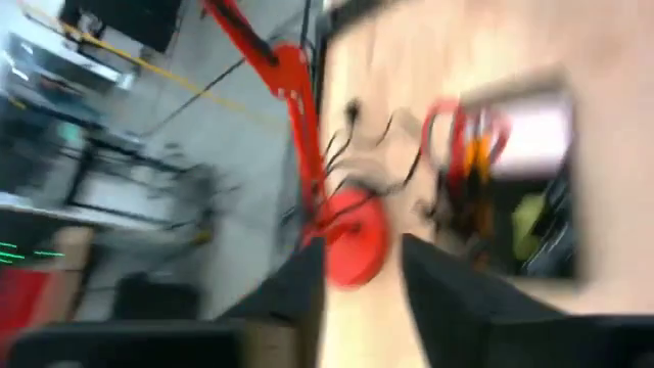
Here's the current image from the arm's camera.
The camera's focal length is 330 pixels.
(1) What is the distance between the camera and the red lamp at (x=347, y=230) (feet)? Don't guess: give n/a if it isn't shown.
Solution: 1.5 feet
